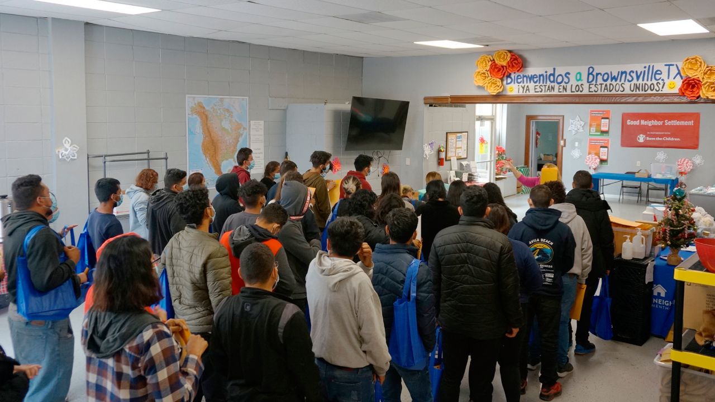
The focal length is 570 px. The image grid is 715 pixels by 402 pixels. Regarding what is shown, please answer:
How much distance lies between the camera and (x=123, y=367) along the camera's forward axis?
6.37 ft

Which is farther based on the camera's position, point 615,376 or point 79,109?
point 79,109

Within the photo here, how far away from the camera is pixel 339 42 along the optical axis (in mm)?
7684

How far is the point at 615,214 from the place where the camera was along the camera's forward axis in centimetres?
1269

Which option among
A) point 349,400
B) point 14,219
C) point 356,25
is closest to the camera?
point 349,400

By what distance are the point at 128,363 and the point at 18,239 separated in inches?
66.4

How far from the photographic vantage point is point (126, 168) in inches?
268

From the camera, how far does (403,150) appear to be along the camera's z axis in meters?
9.87

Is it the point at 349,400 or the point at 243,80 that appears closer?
the point at 349,400

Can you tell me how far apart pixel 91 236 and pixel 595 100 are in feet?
20.7

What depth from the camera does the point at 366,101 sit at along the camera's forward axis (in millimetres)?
8867

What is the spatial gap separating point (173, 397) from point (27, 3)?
180 inches

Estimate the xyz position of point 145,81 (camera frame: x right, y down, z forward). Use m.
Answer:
(-2.59, -1.46, 6.90)

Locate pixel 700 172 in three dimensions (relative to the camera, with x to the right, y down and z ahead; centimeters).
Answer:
(828, -70, 1366)

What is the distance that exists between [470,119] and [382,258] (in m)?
8.63

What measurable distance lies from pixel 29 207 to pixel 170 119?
162 inches

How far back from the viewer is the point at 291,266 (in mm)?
3660

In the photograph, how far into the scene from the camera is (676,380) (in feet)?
8.89

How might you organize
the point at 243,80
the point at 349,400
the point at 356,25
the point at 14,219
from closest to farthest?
the point at 349,400, the point at 14,219, the point at 356,25, the point at 243,80

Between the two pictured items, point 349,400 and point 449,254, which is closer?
point 349,400

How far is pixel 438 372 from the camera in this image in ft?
11.7

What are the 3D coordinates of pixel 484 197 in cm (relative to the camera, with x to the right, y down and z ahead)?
(72, -2, 322)

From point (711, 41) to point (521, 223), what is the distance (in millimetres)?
4375
